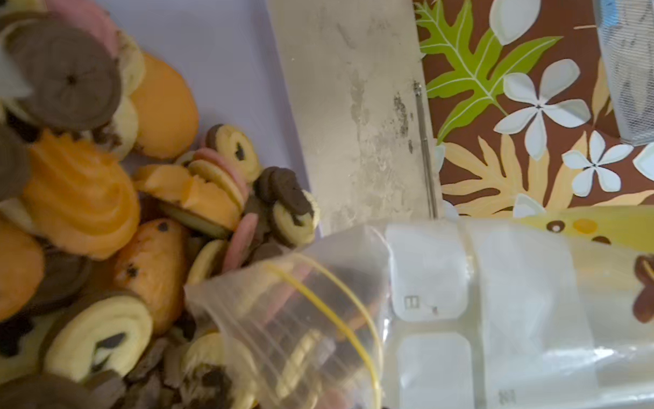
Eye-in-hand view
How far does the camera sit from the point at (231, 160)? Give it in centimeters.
19.3cm
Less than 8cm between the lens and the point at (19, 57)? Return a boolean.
false
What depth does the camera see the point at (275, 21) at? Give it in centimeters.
27.6cm
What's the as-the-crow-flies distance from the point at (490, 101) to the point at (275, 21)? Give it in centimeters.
48.5cm
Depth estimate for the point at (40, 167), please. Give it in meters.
0.114m
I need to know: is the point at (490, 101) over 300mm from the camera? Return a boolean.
true
